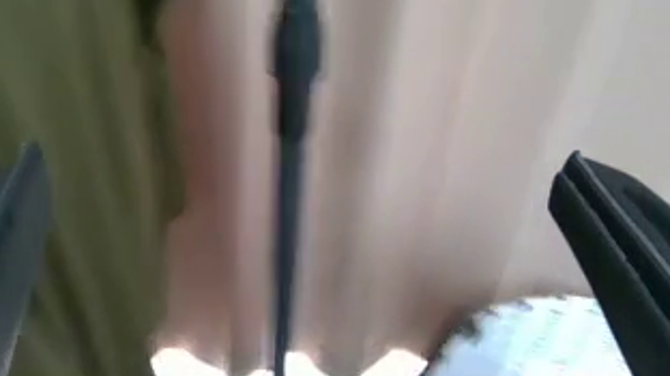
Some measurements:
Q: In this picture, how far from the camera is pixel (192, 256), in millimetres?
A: About 889 millimetres
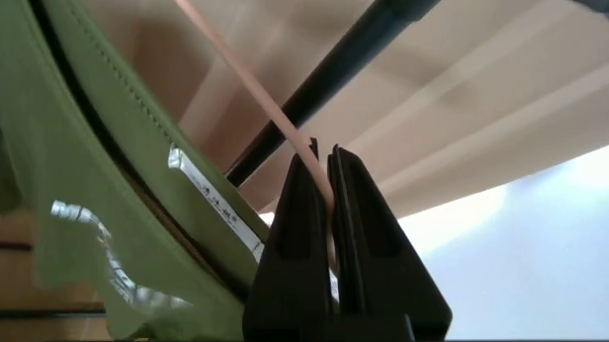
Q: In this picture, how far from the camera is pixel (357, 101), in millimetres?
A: About 624 millimetres
